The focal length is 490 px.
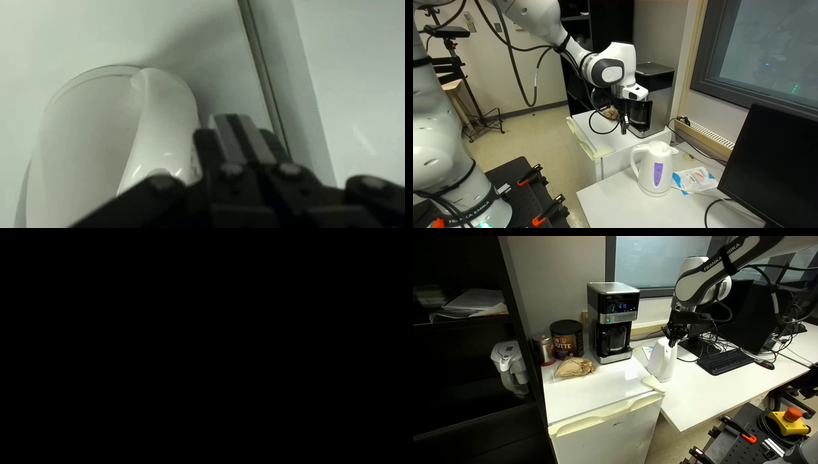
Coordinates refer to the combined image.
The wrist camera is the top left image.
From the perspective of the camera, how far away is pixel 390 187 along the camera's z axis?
0.421 ft

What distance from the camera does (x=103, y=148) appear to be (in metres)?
0.322

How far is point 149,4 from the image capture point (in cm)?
42.9

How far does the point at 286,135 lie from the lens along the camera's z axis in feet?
1.603

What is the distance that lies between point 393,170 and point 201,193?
0.262 metres

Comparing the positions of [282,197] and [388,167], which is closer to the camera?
[282,197]

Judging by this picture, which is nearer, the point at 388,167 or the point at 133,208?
the point at 133,208

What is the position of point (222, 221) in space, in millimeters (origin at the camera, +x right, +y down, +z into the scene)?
(4, 22, 104)

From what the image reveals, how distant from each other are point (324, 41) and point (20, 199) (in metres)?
0.232

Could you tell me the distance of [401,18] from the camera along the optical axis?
1.022 feet

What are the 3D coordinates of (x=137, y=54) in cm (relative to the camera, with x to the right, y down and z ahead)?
(-6.1, -5.5, 44.5)

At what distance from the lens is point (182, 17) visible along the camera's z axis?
17.17 inches

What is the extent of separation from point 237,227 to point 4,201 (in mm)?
450

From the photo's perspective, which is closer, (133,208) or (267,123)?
(133,208)

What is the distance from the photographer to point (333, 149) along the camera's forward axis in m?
0.345

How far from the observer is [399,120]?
340 millimetres

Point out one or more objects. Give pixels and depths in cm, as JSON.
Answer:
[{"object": "white electric kettle", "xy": [89, 142], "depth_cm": 33.3}]

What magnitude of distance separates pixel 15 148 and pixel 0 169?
30mm
